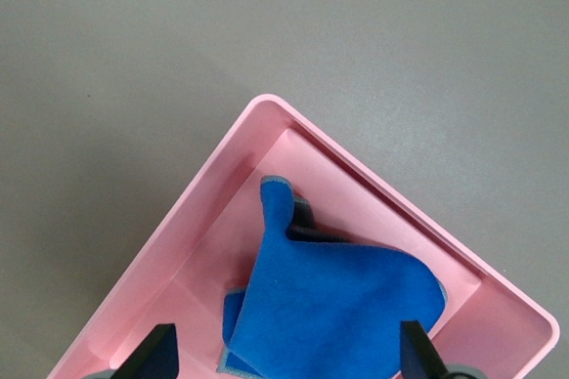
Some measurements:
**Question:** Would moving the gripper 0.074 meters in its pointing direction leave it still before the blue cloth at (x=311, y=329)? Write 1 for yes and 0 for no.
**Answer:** 1

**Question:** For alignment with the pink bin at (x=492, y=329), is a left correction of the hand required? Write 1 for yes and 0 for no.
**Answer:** 0

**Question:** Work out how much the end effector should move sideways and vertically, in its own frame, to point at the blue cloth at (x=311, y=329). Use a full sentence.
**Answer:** The in-plane displacement from the gripper axis to the blue cloth at (x=311, y=329) amounts to 9 millimeters right and 71 millimeters down.

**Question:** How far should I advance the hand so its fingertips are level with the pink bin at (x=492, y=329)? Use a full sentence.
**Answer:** The pink bin at (x=492, y=329) lies ahead of the gripper tips, along the gripper axis, by 114 millimeters.

